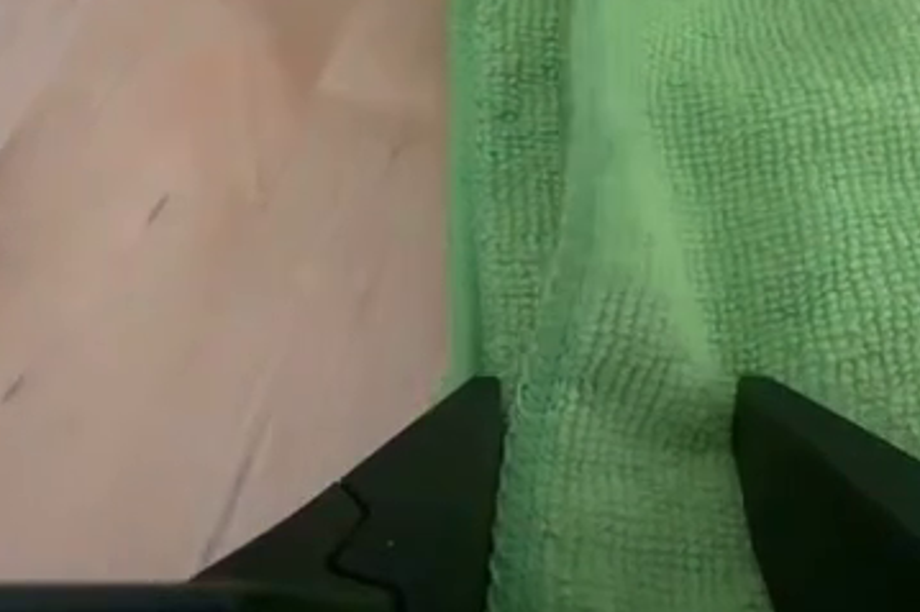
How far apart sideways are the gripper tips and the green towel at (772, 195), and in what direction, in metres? Close to 0.021 m right.
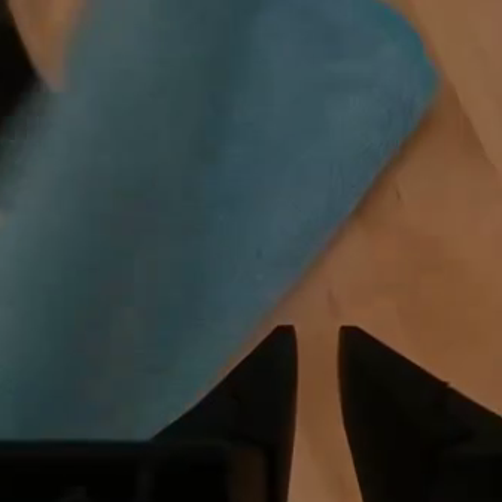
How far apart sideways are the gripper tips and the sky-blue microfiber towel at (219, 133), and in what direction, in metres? Close to 0.034 m left.
